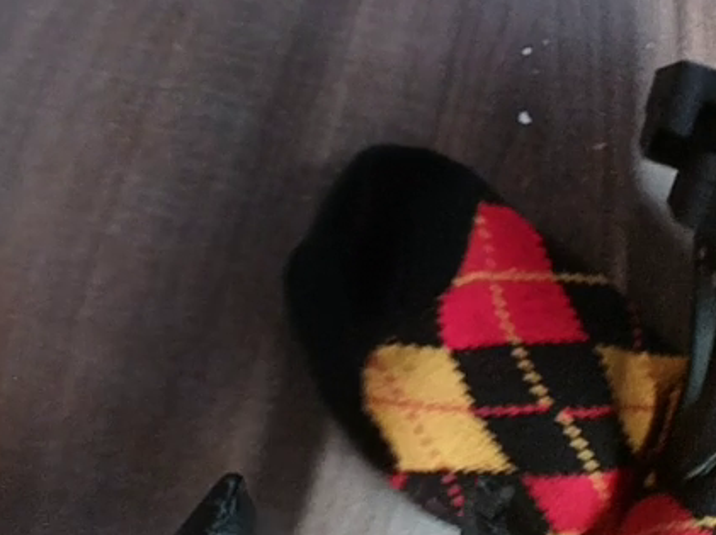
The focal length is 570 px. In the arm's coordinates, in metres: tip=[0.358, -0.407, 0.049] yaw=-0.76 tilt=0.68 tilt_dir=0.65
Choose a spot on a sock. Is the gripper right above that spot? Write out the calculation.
Sock: at (509, 360)
Going straight down, the gripper lands at: (340, 465)
Offset right in the picture ~ 0.039 m
Offset up in the picture ~ 0.024 m
Picture right, in the arm's axes = (cos(yaw), sin(yaw)) = (cos(-0.76), sin(-0.76)) = (0.725, -0.689)
Picture up, in the arm's axes = (-sin(yaw), cos(yaw)) = (0.689, 0.725)
Move = offset right * picture right + offset up * picture up = 0.039 * (0.725, -0.689) + 0.024 * (0.689, 0.725) = (0.045, -0.009) m
New position = tip + move = (0.358, -0.407) + (0.045, -0.009) = (0.403, -0.416) m
Length of the move = sqrt(0.045**2 + (-0.009)**2) = 0.046 m
Lined up (within 0.02 m)? 0.046 >= 0.02, so no
